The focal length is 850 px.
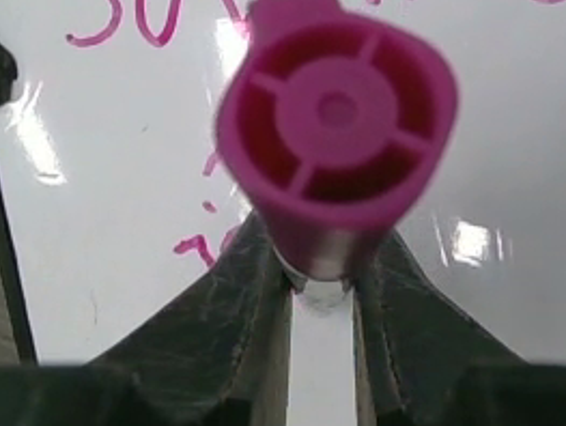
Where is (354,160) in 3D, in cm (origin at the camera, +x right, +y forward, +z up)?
(0.5, 6.0, 0.4)

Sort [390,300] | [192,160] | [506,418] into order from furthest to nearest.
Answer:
[192,160] → [390,300] → [506,418]

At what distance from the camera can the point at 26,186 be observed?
0.755 feet

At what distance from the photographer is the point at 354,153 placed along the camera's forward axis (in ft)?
0.198

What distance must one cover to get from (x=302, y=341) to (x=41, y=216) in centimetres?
7.8

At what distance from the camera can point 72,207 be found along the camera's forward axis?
0.742 ft

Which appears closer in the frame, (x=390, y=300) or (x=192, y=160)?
(x=390, y=300)

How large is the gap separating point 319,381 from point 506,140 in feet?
0.262

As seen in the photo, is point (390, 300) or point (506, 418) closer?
point (506, 418)

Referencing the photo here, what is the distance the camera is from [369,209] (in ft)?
0.199

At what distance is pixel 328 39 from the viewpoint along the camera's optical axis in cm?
6.1

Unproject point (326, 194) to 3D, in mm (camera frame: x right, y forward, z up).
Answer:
(3, 63, 1)

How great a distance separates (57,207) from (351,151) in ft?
0.589

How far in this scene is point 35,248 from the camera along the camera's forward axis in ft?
0.773

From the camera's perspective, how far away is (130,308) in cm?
22.9

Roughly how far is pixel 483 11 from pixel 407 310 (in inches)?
3.59

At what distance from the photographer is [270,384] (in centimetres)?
8.6

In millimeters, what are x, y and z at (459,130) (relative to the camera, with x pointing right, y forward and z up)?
(38, 177, 18)

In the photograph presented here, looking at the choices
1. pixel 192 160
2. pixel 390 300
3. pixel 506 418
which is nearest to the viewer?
pixel 506 418

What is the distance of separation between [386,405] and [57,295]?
185mm

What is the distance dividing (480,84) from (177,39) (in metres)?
0.072

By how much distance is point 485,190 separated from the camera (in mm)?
179
